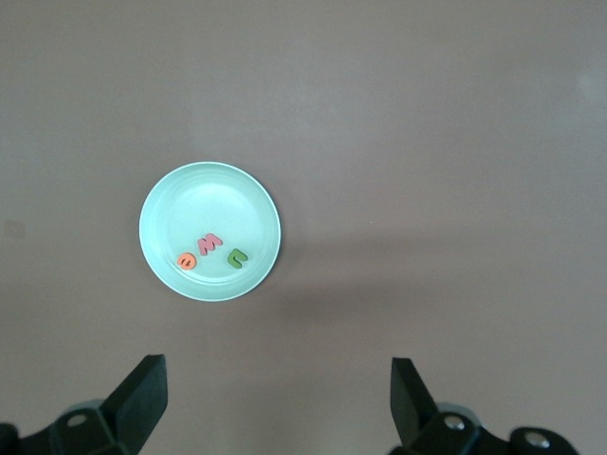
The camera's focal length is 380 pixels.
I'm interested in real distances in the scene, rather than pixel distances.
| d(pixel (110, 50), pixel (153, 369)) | 53 cm |
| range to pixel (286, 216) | 55 cm |
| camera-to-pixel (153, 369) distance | 14 cm |
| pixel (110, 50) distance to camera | 53 cm |
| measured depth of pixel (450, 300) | 57 cm |
